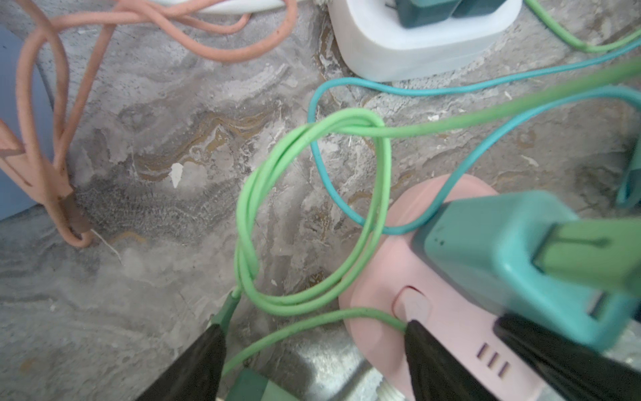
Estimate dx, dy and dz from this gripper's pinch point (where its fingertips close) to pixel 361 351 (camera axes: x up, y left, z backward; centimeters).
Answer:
(-0.9, -2.1, -0.4)

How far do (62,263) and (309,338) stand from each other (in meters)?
0.14

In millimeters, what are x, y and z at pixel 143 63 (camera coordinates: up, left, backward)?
(76, 99, -129)

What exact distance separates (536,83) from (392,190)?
122 millimetres

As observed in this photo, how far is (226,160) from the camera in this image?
5.08 inches

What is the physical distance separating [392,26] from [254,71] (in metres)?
0.08

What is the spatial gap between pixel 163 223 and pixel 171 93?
69 millimetres

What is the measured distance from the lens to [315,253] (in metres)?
0.13

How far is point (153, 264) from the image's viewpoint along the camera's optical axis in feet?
0.40

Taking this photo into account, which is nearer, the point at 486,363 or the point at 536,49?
the point at 486,363

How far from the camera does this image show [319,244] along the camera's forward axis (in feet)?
0.42

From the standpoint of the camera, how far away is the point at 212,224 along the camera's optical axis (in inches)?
4.95

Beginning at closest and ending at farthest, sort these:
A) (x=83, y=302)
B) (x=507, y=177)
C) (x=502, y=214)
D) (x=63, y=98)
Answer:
(x=502, y=214) < (x=63, y=98) < (x=83, y=302) < (x=507, y=177)

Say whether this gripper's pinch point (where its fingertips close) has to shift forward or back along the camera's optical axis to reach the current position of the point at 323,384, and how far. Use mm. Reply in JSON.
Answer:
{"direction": "forward", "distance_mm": 30}

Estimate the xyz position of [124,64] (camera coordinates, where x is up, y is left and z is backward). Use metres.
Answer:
(0.075, 0.109, -0.128)

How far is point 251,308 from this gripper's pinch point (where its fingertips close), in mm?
45

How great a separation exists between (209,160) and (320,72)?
83mm

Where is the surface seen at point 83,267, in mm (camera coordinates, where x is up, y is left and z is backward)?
(-31, 123, -119)

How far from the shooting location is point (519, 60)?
0.491ft

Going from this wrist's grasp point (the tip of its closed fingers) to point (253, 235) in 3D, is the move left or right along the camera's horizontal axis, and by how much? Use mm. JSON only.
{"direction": "left", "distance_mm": 33}

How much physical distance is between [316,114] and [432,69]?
0.243ft

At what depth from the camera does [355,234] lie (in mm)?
132

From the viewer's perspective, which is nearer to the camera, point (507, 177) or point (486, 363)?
point (486, 363)

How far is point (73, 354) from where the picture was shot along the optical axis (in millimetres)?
115

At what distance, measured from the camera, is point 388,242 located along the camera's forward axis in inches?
4.02

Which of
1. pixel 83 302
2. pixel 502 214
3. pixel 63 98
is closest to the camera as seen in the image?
pixel 502 214
